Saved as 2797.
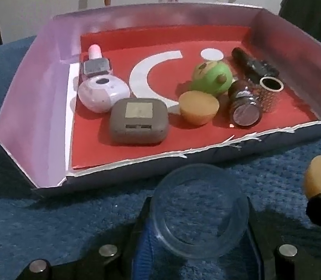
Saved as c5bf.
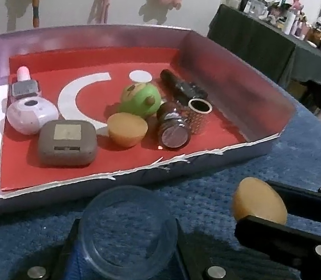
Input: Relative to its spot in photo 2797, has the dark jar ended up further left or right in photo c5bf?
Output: left
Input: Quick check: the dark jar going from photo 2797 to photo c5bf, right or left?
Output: left
